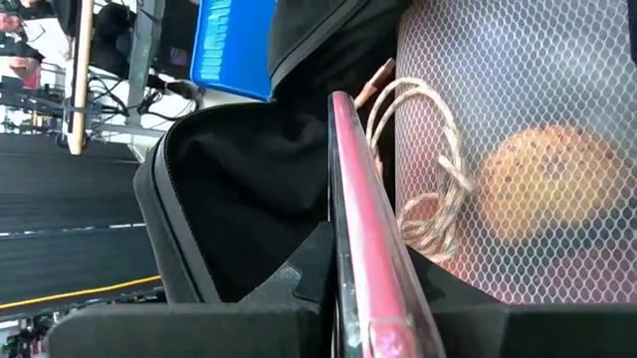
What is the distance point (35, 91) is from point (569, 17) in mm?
3056

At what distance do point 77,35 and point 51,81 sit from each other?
709mm

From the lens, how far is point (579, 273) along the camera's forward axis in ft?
0.458

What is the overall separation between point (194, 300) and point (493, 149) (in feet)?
0.533

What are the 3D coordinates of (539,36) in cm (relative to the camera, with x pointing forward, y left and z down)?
(15.5, -10.7, -7.1)

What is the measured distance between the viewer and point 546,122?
15.2cm

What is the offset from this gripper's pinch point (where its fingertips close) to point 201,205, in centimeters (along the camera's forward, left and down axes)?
(4.9, 6.9, -0.7)

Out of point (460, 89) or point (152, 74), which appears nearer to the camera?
point (460, 89)

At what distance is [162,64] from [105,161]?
2.231 m

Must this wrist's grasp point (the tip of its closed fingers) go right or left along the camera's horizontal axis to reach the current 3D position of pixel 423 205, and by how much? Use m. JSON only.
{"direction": "right", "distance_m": 0.049}

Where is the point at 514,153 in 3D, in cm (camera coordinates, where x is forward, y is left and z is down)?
(16.0, -9.7, -1.4)

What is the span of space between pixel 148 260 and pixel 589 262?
2.403 metres

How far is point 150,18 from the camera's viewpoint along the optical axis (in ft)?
6.641

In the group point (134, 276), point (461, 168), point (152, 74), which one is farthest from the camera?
point (152, 74)

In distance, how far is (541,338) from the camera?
3.6 centimetres

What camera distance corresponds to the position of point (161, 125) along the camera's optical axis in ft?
9.199

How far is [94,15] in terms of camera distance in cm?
181.9

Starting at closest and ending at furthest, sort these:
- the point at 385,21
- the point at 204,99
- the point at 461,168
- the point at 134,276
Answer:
the point at 461,168 → the point at 385,21 → the point at 134,276 → the point at 204,99

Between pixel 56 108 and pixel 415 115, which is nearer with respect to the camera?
pixel 415 115

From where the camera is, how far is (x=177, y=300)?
141 mm

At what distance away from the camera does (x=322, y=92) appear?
233 mm

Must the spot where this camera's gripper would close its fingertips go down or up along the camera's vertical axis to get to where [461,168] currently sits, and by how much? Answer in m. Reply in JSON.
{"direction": "up", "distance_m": 0.026}

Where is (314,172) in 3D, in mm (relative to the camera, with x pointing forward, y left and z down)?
(212, 5, -6)

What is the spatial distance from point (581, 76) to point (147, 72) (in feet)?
8.267

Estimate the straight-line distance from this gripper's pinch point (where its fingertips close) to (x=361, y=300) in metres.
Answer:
0.057

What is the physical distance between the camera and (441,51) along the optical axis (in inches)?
7.45

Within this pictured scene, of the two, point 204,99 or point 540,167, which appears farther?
point 204,99
